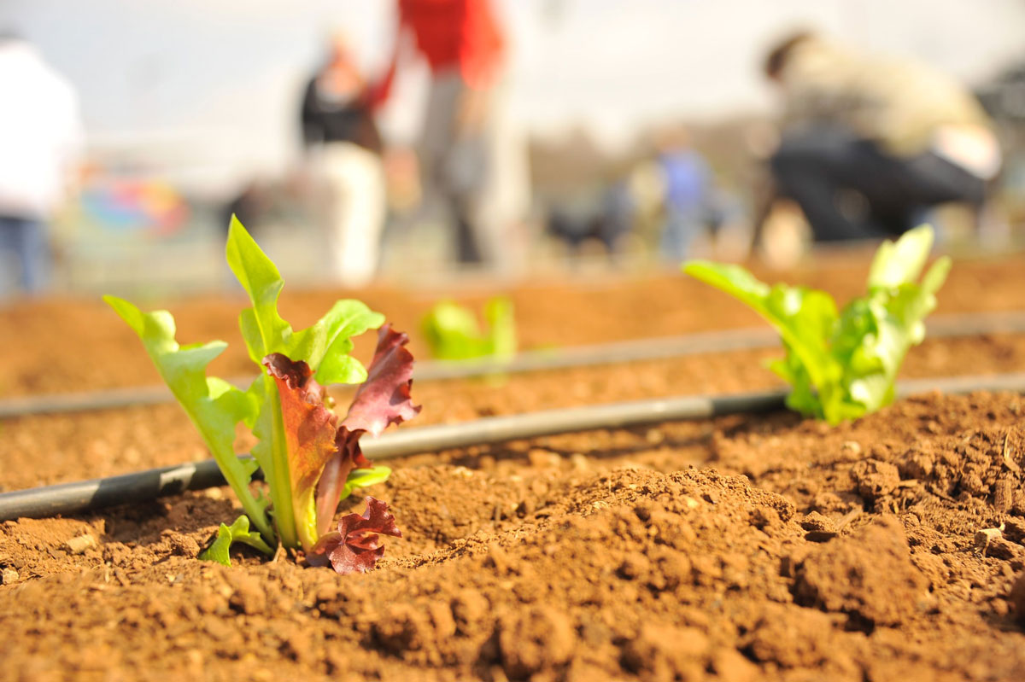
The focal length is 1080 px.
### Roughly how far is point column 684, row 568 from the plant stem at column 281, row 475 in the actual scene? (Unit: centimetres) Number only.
14

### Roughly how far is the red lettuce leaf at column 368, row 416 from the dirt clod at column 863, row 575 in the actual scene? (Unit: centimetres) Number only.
17

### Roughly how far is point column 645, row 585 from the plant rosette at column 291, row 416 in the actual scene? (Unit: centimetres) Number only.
13

